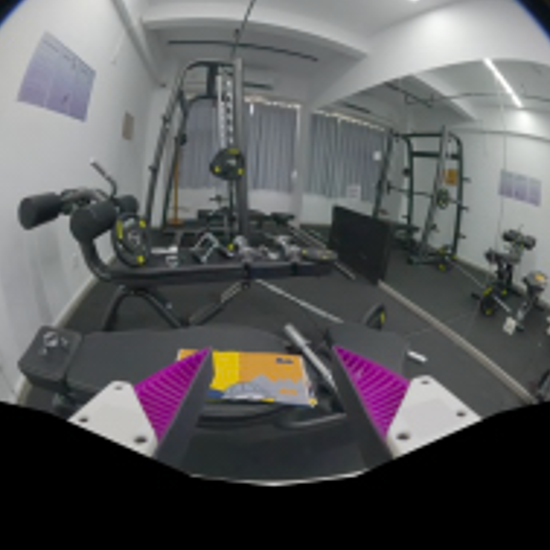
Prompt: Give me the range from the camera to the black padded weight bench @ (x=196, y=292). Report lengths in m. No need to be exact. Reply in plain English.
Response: In this image, the depth of the black padded weight bench @ (x=196, y=292) is roughly 2.23 metres.

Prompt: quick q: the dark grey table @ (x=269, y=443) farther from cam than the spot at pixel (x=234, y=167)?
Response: Nope

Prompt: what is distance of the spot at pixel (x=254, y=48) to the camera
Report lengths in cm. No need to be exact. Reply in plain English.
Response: The spot at pixel (x=254, y=48) appears at a camera distance of 266 centimetres.

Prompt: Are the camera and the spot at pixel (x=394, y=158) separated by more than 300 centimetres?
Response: Yep

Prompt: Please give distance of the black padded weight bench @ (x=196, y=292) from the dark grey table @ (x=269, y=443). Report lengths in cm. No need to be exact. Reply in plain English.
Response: Taking depth into account, the black padded weight bench @ (x=196, y=292) and the dark grey table @ (x=269, y=443) are 157 centimetres apart.

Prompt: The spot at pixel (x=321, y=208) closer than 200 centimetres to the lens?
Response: Nope

